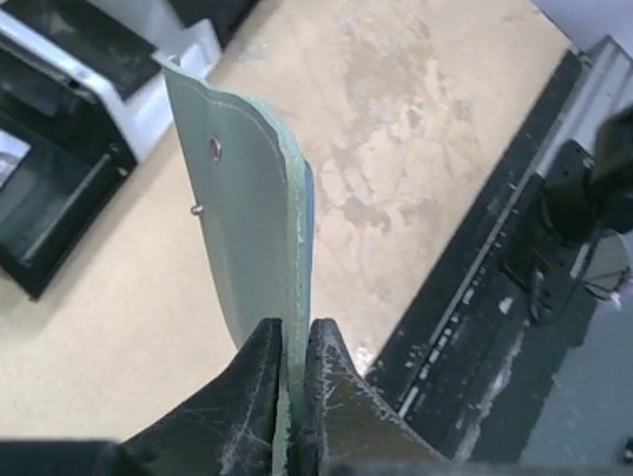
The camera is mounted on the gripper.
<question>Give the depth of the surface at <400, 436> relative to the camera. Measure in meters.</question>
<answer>0.082 m.</answer>
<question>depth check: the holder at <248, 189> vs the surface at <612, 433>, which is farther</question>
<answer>The surface at <612, 433>.</answer>
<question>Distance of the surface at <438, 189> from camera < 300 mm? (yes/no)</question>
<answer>No.</answer>
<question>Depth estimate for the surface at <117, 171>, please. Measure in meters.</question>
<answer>0.447 m.</answer>
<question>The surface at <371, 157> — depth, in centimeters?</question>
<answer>58.9 cm.</answer>
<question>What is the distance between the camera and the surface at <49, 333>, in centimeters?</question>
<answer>43.1 cm.</answer>
